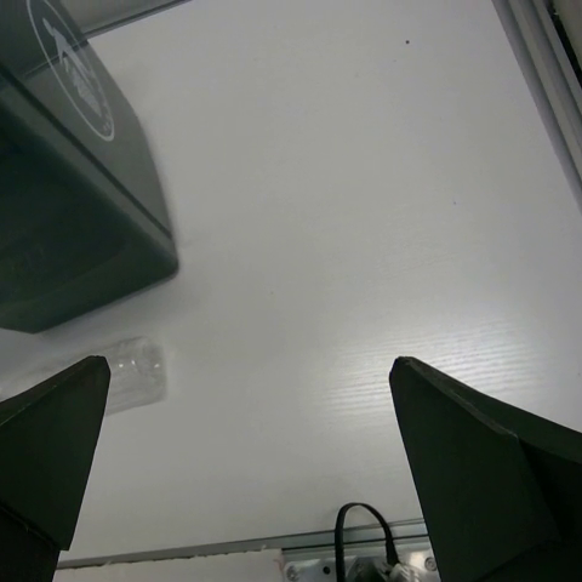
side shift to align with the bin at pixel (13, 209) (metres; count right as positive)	-0.166
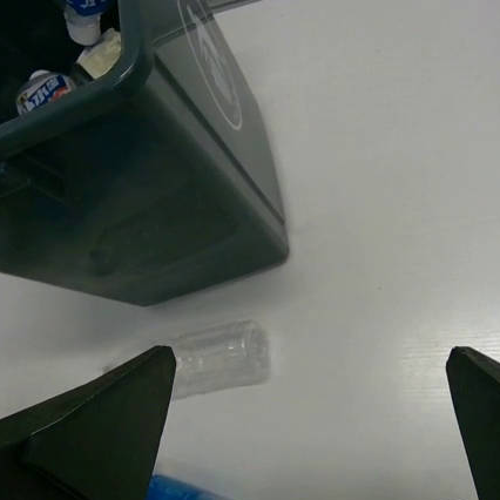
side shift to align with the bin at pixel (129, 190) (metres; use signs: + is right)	-0.122
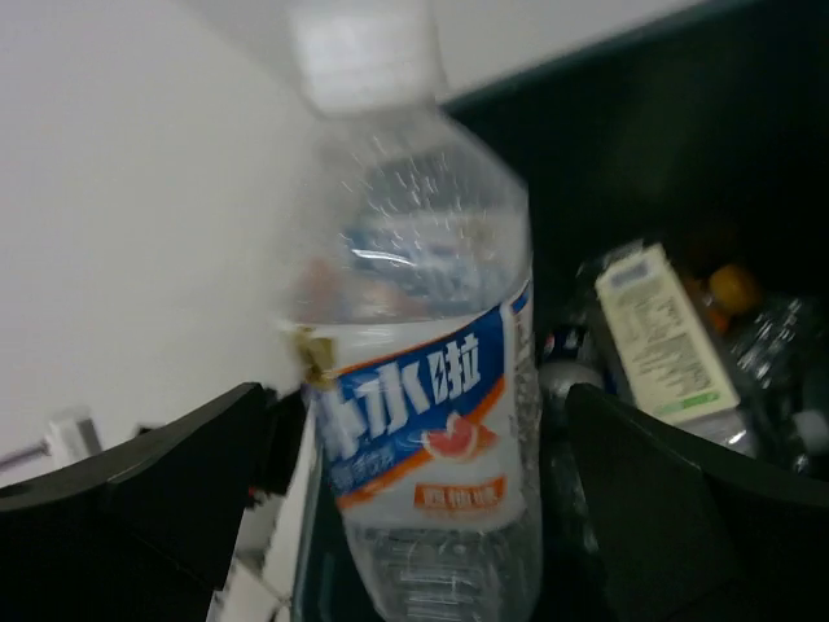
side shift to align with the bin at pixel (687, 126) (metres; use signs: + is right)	+0.150
